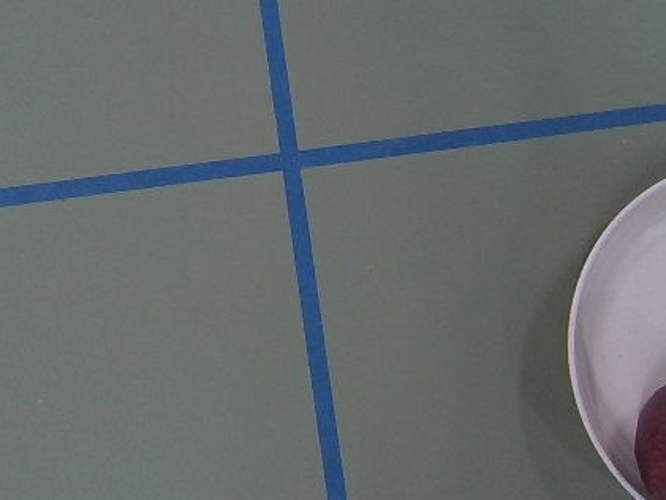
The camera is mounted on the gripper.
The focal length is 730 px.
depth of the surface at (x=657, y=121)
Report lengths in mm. Its depth is about 416 millimetres.
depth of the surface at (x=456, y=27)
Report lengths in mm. Its depth is about 412 millimetres.
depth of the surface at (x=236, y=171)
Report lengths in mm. Its depth is about 400 millimetres.
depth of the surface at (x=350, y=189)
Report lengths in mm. Its depth is about 404 millimetres.
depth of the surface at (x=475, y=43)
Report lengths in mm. Its depth is about 412 millimetres.
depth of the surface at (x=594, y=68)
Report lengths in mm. Its depth is about 415 millimetres.
